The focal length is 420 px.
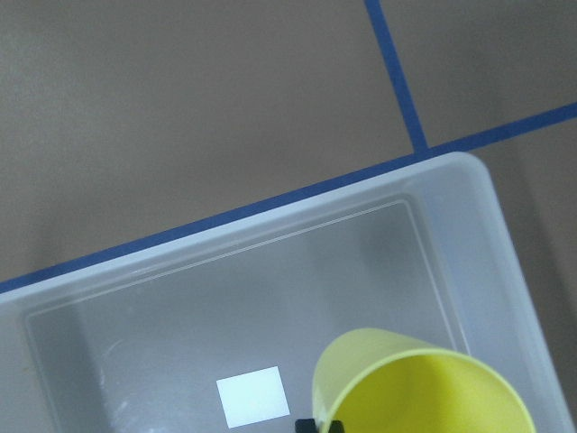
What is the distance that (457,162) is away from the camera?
0.196 meters

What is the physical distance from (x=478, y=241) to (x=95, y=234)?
25.9cm

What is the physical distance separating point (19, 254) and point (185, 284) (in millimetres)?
126

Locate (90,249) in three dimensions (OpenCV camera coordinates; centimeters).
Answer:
(-14.4, 2.2, 30.4)

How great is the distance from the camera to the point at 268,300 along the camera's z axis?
0.297 meters

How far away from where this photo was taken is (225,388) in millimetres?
299

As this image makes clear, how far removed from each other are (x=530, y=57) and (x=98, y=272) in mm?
305

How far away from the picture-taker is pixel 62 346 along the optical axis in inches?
12.01

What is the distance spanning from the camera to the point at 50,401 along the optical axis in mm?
305

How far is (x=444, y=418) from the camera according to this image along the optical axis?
0.702ft

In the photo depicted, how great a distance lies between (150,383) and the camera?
302 millimetres

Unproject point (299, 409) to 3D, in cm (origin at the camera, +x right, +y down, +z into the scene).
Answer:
(0.8, 13.4, 29.6)

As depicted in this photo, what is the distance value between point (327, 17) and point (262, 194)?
5.24 inches

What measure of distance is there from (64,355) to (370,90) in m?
0.292

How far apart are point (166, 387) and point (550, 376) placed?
24.0 cm

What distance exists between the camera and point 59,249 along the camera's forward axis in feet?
1.002

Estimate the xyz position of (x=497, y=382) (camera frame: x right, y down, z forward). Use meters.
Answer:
(0.092, 0.072, 0.185)

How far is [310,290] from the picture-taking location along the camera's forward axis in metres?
0.296
